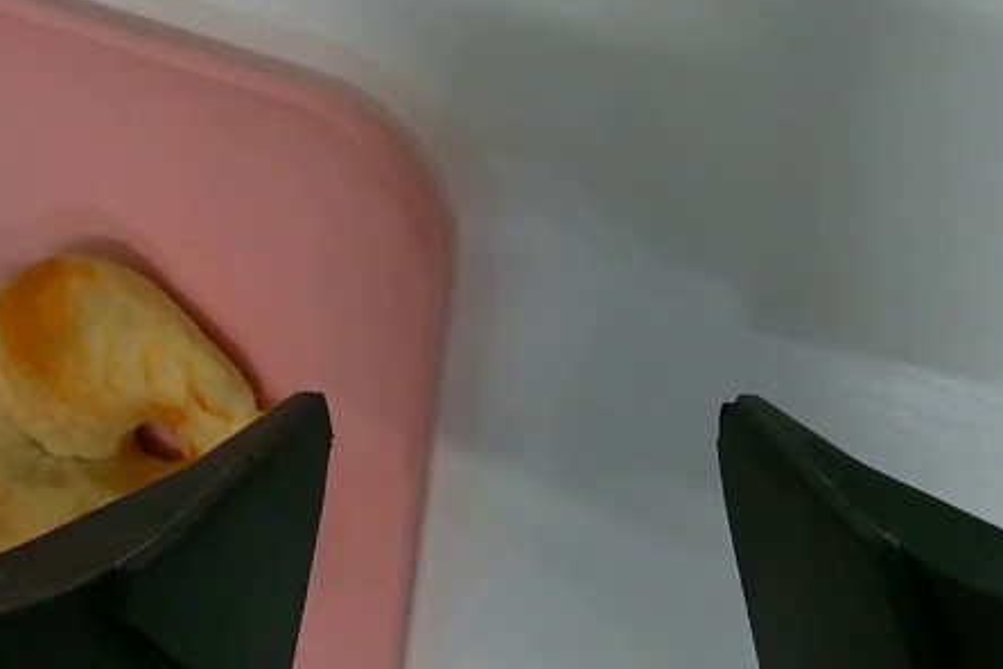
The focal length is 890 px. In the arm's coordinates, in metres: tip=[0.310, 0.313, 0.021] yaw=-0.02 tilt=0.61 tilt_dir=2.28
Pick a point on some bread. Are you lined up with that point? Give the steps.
Bread: pixel (44, 374)
Spot straight below the gripper: (596, 329)
Error right in the image: about -0.128 m
Error up in the image: about -0.025 m
Image right, in the arm's axes = (cos(yaw), sin(yaw)) = (cos(-0.02), sin(-0.02)) = (1.000, -0.020)
Image up, in the arm's axes = (-sin(yaw), cos(yaw)) = (0.020, 1.000)
Move = error right * image right + error up * image up = -0.128 * (1.000, -0.020) + (-0.025) * (0.020, 1.000) = (-0.129, -0.022) m
Target = tip + move = (0.310, 0.313) + (-0.129, -0.022) = (0.181, 0.291) m
Length of the move = sqrt((-0.129)^2 + (-0.022)^2) = 0.131 m
Lined up (within 0.02 m)? 0.131 >= 0.02, so no
